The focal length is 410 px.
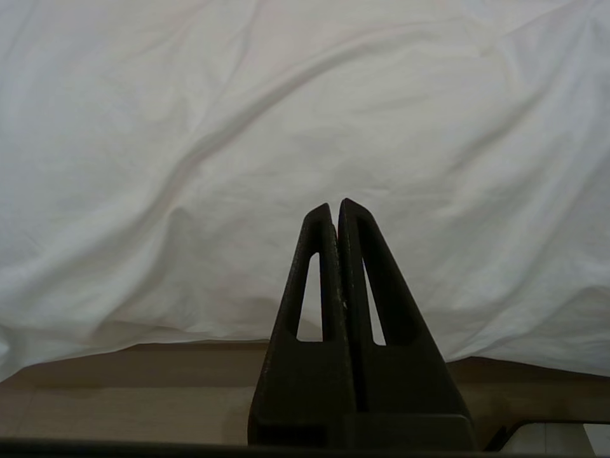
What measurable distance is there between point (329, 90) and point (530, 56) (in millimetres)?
152

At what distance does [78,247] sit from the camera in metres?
0.30

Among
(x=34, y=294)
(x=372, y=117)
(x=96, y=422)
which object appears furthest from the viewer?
(x=96, y=422)

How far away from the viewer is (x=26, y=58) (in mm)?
324

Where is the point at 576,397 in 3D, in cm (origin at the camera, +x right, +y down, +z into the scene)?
(47.6, 29.6, 72.6)

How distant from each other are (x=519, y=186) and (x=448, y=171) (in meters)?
0.06

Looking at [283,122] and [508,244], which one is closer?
[283,122]

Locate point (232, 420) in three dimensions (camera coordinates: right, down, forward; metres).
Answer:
(-0.126, 0.332, 0.715)

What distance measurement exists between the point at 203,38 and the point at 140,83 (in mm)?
59

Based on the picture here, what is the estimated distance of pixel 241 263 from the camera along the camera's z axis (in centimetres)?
31.0

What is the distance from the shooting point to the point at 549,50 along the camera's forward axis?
12.18 inches

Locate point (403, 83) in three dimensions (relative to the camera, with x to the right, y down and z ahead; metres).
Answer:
(0.068, -0.101, 0.292)

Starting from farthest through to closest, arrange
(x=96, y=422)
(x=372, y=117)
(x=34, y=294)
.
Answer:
1. (x=96, y=422)
2. (x=34, y=294)
3. (x=372, y=117)

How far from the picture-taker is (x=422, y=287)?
1.018 ft

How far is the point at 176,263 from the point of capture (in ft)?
1.06

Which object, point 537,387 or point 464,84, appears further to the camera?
point 537,387

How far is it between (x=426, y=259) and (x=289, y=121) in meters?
0.14

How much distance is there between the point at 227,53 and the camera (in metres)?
0.31

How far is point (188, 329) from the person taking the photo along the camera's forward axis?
15.35 inches

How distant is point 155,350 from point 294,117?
59.1cm

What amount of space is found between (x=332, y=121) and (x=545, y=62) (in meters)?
0.17

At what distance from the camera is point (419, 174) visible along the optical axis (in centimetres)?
28.1

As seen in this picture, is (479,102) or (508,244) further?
(508,244)
